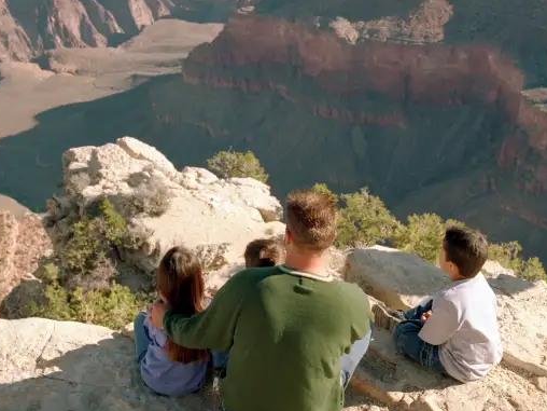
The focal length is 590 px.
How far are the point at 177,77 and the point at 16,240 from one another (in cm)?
3527

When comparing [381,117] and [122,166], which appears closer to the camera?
[122,166]

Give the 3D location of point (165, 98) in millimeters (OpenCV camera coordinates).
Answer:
(-9600, -9450, 51791)

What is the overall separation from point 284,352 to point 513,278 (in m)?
5.56

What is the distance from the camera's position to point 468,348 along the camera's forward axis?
5238mm

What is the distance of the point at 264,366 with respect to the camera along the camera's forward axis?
160 inches

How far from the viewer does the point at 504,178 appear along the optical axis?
109ft

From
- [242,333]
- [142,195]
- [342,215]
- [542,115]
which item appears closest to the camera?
[242,333]

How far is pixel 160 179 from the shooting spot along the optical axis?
14411 millimetres

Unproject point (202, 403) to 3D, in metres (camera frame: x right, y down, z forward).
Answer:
(-0.62, 1.75, 5.17)

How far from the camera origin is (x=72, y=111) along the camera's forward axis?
58.7 metres

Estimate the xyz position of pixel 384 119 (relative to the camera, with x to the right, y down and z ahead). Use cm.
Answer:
(739, -574, 3969)

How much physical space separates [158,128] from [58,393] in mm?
46134

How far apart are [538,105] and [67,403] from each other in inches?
1227

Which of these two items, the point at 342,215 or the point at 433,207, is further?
the point at 433,207

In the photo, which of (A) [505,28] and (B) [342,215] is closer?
(B) [342,215]

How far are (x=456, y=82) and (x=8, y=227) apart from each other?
2785 centimetres

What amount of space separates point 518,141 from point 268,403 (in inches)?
1253

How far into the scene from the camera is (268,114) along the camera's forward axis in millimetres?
44807

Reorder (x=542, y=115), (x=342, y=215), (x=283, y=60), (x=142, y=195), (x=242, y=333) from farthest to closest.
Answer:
(x=283, y=60)
(x=542, y=115)
(x=342, y=215)
(x=142, y=195)
(x=242, y=333)

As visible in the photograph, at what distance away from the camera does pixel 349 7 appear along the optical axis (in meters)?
41.7

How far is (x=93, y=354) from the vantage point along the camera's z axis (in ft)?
18.7

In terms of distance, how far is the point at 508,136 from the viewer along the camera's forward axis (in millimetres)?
33546
